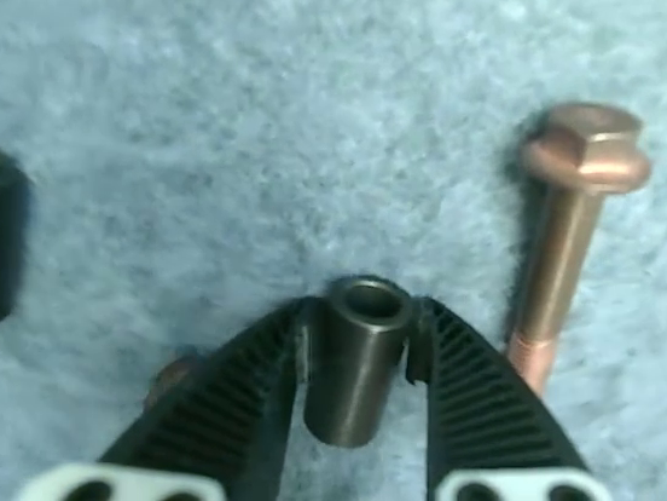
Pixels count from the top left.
The physical width of the held sleeve comes out to 20 mm.
The estimate for the length of the held sleeve is 38 mm.
